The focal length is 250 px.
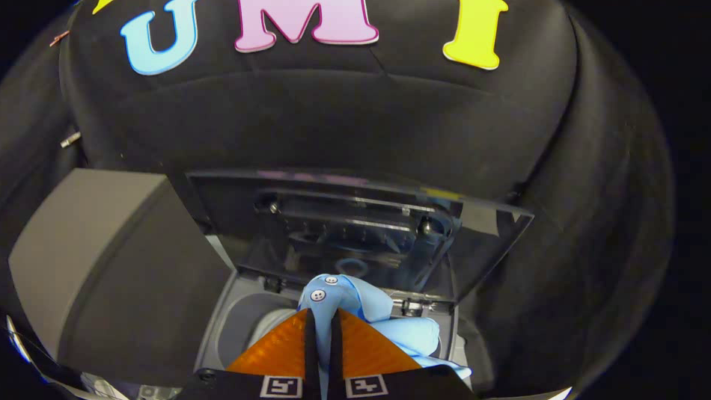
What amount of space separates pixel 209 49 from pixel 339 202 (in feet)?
2.02

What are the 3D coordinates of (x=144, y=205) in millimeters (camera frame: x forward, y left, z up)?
(202, 236, -3)

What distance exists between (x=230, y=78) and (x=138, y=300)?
2.029 feet

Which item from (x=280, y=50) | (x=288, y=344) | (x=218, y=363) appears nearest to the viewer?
(x=288, y=344)

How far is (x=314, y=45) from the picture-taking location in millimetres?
458

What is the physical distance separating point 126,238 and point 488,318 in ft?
3.47

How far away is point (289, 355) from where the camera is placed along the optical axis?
82 millimetres

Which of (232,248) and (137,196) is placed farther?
(232,248)

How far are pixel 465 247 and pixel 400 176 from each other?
0.50 m

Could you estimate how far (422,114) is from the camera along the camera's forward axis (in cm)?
58.4

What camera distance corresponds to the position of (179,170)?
0.76m

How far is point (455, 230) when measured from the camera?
242 mm

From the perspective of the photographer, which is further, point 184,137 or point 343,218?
point 184,137

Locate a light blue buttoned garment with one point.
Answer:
(340, 294)

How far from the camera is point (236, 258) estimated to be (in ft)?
1.11

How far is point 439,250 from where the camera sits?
261mm

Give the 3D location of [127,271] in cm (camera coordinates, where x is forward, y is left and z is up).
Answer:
(17.2, 25.1, -8.9)

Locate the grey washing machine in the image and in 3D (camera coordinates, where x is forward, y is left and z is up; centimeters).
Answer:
[229, 319], at (30.1, 19.1, -21.4)

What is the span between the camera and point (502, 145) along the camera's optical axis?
0.61 metres
